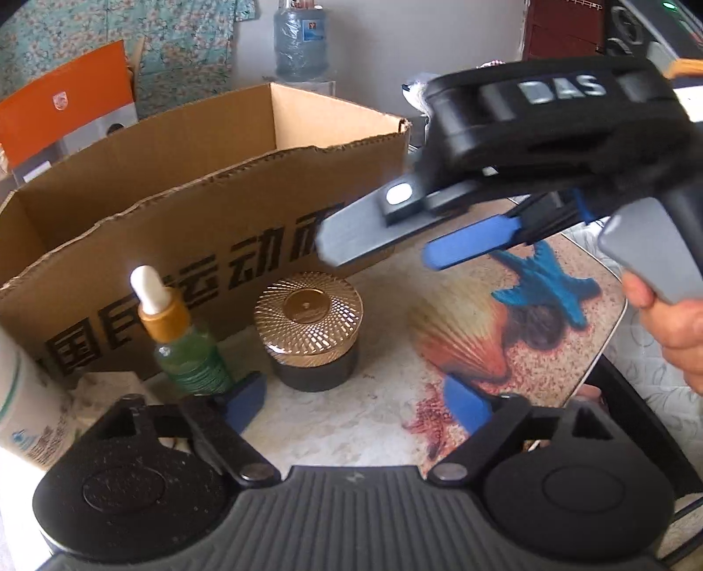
Q: If the aim is to nudge the green dropper bottle near 186,353 so it ends up further from the gold lid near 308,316, should the gripper contact the green dropper bottle near 186,353 on its right or left side from the camera's perspective? Format: JSON
A: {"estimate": "right"}
Q: If the hand sits mid-frame, which side of it, right or left, has less room to spare because of the cardboard box near 218,191? Format: JSON
A: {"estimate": "left"}
Q: A gripper sweeps horizontally across the image from the left edge to the right edge. Which does it pass first, the gold lid or the green dropper bottle near 186,353? Format: JSON
A: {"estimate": "the green dropper bottle"}
